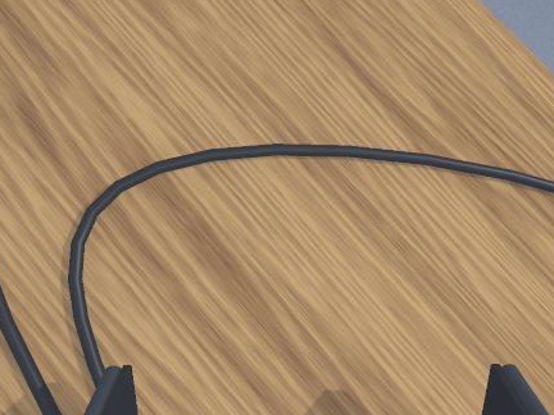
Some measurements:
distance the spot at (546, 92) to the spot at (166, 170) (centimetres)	17
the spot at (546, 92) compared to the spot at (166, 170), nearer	spot at (166, 170)
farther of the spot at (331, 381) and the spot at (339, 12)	spot at (339, 12)
